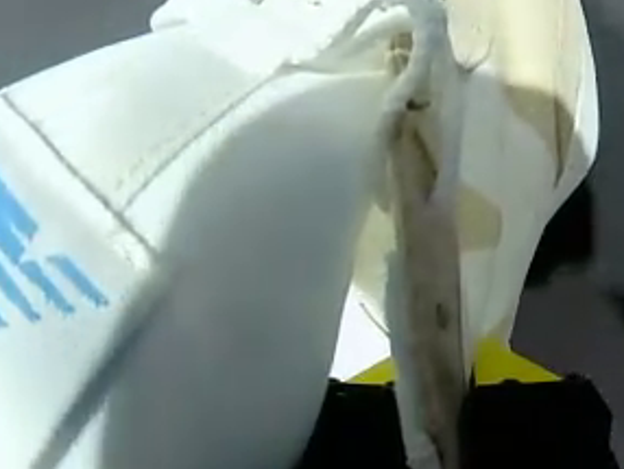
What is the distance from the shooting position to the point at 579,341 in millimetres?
161

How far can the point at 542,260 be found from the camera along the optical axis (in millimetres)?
162

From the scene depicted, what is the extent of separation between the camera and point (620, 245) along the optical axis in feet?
0.490

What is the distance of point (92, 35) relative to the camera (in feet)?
0.768

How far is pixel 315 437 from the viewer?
79mm

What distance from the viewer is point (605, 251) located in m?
0.152

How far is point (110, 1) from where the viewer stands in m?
0.227
